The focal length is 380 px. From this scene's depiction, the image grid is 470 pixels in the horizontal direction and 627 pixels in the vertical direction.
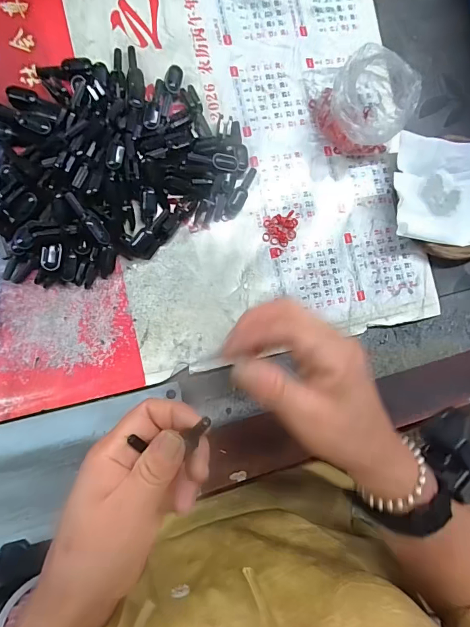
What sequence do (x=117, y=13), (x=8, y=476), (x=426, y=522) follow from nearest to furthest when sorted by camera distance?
1. (x=426, y=522)
2. (x=8, y=476)
3. (x=117, y=13)

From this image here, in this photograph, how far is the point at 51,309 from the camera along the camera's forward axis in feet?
0.986

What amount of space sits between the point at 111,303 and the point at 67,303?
34 mm

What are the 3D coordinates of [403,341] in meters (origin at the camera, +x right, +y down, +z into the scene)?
(0.157, 0.026, 0.352)

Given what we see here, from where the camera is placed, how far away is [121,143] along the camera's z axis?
295mm

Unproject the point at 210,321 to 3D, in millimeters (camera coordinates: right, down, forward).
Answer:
(-20, 6, 319)

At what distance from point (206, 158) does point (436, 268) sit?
0.763ft

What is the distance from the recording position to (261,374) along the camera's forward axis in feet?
0.699

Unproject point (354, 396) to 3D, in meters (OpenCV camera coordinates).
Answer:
(0.069, 0.049, 0.220)

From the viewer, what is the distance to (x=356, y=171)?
13.75 inches

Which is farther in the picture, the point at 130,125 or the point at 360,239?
the point at 360,239

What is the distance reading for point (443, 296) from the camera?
1.184ft

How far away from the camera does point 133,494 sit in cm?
20.9

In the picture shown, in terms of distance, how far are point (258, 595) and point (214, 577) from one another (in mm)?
43

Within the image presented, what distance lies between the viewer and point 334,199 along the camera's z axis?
0.342m

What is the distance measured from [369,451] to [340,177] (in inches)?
9.45

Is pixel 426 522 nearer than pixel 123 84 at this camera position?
Yes

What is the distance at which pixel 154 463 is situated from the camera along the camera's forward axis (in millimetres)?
216

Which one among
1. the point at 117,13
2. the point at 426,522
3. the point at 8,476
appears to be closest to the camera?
the point at 426,522

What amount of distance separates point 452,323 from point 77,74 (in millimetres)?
391

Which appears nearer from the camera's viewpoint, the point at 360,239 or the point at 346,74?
the point at 346,74

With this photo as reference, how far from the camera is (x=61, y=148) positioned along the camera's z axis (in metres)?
0.284

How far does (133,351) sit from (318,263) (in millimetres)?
177
